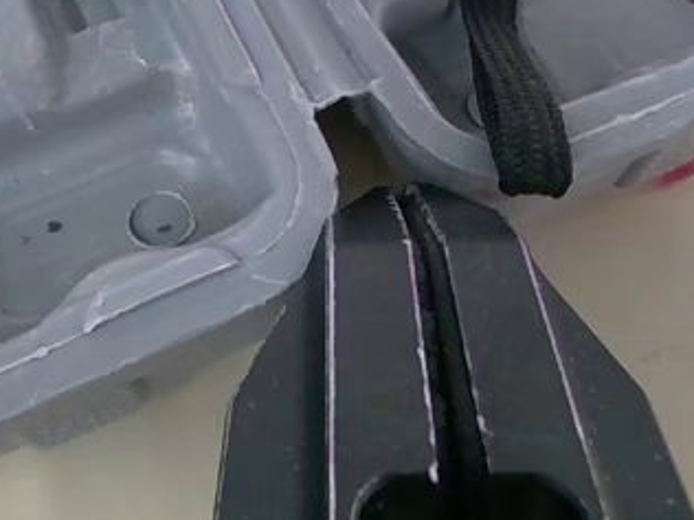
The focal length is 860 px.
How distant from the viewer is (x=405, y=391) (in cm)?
6.5

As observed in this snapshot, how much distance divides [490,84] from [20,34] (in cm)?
5.8

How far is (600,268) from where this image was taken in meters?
0.108

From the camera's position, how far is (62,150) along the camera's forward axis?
4.04 inches

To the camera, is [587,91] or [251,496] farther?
[587,91]

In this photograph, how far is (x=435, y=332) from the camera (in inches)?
2.97

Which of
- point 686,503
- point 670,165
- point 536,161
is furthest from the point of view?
point 670,165

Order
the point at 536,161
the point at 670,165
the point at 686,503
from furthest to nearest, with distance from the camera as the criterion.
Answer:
the point at 670,165
the point at 536,161
the point at 686,503

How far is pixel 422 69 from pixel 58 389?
61mm

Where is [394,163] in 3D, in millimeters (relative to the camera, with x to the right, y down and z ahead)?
(5, -12, 101)

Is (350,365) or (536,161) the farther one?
(536,161)

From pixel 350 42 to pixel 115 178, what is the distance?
0.034 meters

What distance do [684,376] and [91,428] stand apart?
0.221 feet

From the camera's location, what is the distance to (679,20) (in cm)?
12.2

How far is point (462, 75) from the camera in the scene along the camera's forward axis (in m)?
0.110

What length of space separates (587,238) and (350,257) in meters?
0.040

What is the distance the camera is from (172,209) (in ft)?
0.348

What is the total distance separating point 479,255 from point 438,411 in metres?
0.022

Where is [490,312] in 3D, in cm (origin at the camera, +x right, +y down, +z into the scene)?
(1.2, 0.4, 7.3)

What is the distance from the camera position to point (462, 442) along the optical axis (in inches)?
2.47

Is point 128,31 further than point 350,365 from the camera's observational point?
Yes

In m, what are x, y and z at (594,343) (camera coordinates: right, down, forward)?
(0.020, 0.007, 0.071)

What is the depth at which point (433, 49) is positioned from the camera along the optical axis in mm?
112
